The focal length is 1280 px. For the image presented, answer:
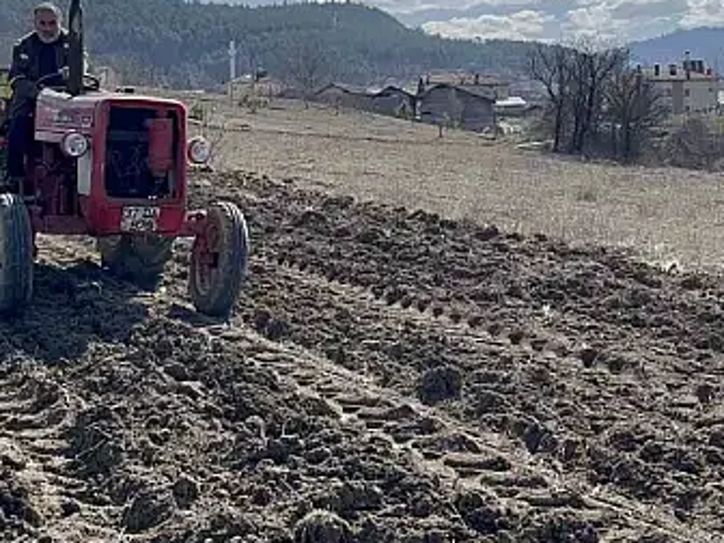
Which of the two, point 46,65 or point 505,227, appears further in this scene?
point 505,227

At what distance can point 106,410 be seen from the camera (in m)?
6.37

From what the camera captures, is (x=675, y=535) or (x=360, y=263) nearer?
(x=675, y=535)

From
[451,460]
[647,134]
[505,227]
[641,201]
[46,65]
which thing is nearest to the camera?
[451,460]

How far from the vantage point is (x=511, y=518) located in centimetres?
529

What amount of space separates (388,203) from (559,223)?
8.28ft

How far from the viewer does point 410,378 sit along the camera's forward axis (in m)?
7.52

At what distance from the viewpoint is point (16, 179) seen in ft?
30.8

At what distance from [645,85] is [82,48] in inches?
1635

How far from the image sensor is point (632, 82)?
158 ft

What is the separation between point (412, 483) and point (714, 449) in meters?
1.72

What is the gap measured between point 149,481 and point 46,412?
1.19 metres

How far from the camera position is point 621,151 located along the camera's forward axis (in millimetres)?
48113

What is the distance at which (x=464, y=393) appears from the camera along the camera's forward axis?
7.22 metres

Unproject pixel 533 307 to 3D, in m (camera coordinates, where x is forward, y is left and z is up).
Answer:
(9.94, -1.29, -0.27)

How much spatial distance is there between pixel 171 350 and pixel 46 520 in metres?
2.54

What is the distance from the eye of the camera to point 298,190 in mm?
18207

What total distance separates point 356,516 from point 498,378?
2436 mm

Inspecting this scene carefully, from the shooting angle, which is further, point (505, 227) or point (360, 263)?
point (505, 227)

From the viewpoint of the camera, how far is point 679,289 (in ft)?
36.0

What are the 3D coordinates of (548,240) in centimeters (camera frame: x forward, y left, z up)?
(1404, -198, 34)

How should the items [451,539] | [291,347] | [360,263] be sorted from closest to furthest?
[451,539], [291,347], [360,263]

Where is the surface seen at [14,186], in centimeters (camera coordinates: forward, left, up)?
(937, 260, 63)
